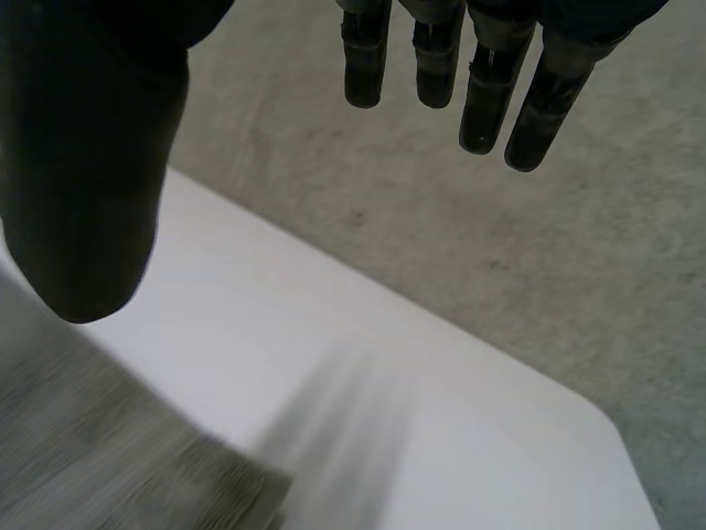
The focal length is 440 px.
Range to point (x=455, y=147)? 57.4 cm
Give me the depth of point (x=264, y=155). 65.9 cm
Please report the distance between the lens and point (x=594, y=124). 52.0 cm
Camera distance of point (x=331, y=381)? 42.0 cm
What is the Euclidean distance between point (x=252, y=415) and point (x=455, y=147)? 41.8 cm
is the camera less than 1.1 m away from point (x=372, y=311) yes
